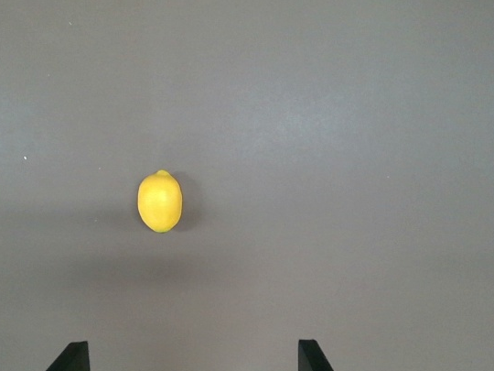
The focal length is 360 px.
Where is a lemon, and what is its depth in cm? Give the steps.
Location: (158, 192)
Edge pixels: (159, 170), (159, 232)
Size in pixels = 232 - 170 = 62 px
True size ≈ 8.9 cm
Depth = focal length * true size / size in pixels = 360 * 8.9 / 62 = 51.7 cm
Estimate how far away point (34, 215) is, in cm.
57.2
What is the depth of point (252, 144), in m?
0.540
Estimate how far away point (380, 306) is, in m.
0.575
